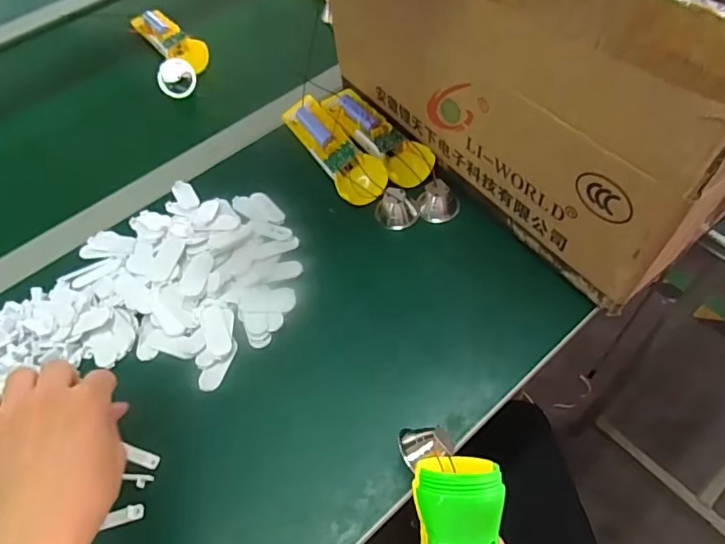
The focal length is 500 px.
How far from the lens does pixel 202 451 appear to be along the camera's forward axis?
404 mm

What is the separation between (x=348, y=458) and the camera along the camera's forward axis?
0.393 meters

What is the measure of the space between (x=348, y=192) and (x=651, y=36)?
0.987ft

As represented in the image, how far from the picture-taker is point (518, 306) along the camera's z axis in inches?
17.58

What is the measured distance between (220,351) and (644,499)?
3.221 feet

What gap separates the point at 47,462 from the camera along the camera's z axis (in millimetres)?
288

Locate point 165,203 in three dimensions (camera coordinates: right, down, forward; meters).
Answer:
(-0.207, -0.072, 0.539)

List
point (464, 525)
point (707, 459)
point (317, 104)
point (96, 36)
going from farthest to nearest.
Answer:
point (707, 459), point (96, 36), point (317, 104), point (464, 525)

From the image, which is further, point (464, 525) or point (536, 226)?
point (536, 226)

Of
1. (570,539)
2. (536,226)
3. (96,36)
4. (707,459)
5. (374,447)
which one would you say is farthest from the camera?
(707,459)

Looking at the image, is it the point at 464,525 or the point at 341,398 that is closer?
the point at 464,525

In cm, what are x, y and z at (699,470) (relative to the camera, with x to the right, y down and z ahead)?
(76.7, 45.2, 111.2)

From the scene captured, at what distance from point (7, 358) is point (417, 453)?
363 mm

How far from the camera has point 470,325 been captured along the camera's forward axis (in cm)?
44.3

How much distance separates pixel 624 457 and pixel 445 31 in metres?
0.979

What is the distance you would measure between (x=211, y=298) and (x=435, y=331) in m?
0.204

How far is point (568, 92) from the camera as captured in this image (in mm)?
333

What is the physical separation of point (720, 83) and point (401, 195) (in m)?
0.283

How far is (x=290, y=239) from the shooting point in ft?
1.665

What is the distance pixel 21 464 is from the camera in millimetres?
287

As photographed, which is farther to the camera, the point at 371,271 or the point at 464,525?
the point at 371,271

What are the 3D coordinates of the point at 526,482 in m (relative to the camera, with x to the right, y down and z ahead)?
(0.178, 0.229, 0.538)

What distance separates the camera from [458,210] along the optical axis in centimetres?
52.2
